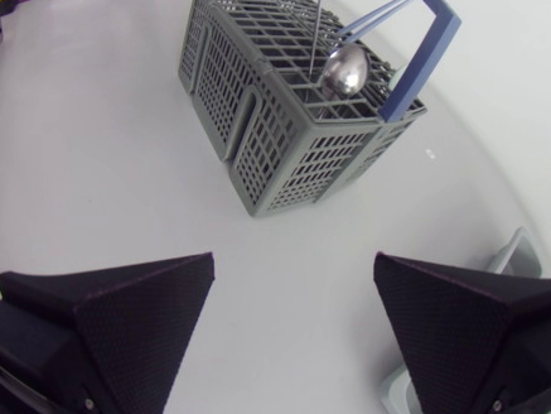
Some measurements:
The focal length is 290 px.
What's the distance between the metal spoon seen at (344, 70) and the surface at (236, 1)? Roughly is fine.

About 13 cm, straight-line.

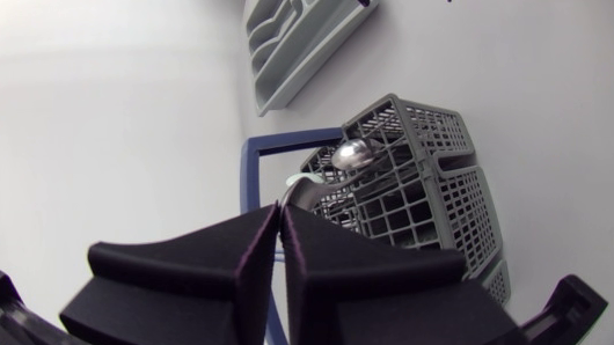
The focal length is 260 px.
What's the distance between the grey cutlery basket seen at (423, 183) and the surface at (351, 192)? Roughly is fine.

About 7 cm, straight-line.

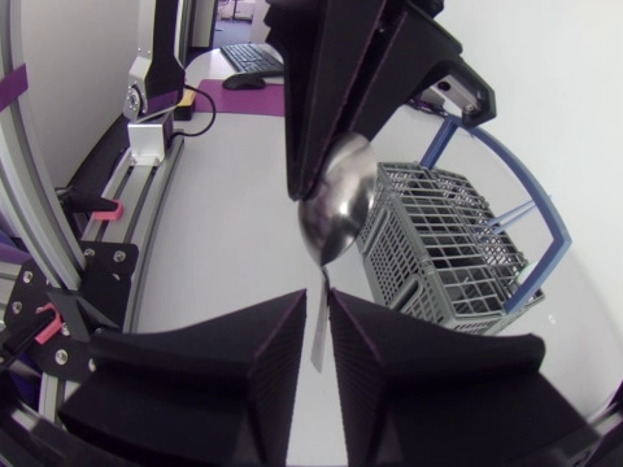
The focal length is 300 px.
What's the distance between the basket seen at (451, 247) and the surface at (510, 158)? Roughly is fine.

About 10 cm, straight-line.

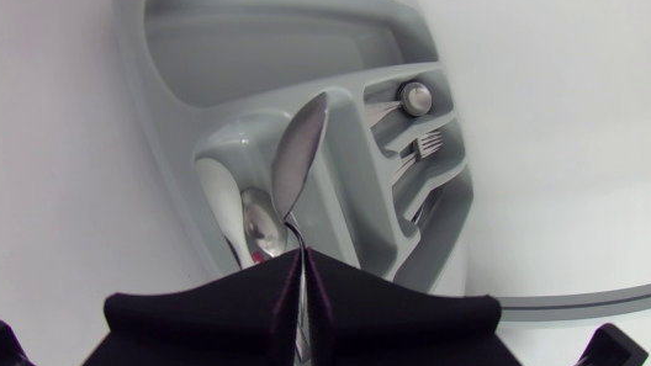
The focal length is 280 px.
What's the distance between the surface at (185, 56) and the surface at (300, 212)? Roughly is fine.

About 11 cm, straight-line.

